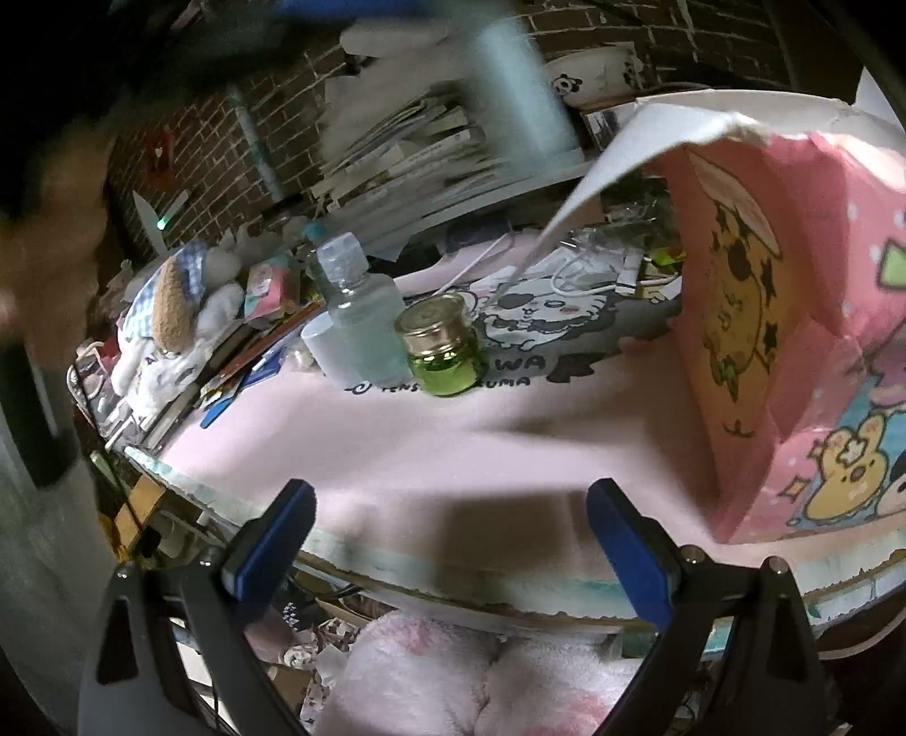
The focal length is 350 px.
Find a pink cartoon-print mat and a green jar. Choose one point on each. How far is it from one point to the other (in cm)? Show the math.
Pink cartoon-print mat: pixel (453, 448), depth ~ 17.8 cm
Green jar: pixel (444, 354), depth ~ 19.3 cm
Offset across the image ~ 5.0 cm
Depth offset = 19.3 - 17.8 = 1.5 cm
Distance = sqrt(offset across the image**2 + depth offset**2) = sqrt(5.0**2 + 1.5**2) = 5.2 cm
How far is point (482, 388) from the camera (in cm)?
20.7
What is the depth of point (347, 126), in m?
0.406
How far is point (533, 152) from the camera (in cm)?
30.0
